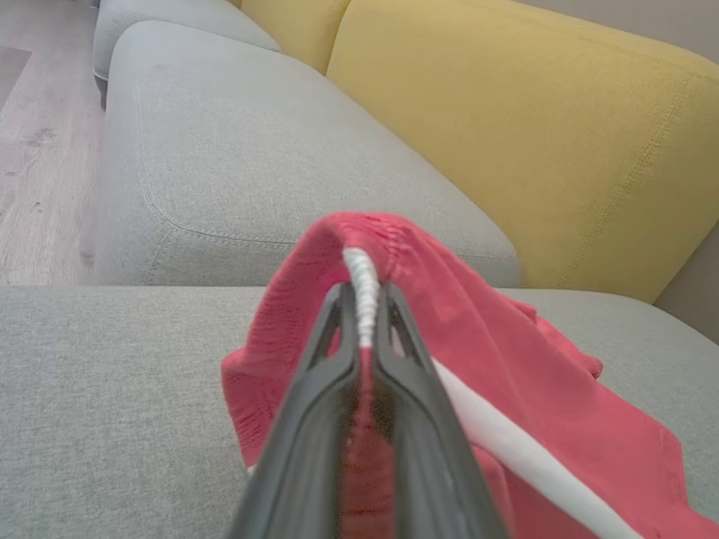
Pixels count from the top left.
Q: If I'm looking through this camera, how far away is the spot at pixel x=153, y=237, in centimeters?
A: 47.2 centimeters.
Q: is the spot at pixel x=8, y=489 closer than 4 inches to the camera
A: Nope.
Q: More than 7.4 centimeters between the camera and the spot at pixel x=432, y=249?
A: Yep.
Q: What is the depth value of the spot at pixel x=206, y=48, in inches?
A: 41.2 inches.
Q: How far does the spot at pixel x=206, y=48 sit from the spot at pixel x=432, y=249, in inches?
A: 43.6 inches.
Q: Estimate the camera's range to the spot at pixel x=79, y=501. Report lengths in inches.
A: 7.2 inches.
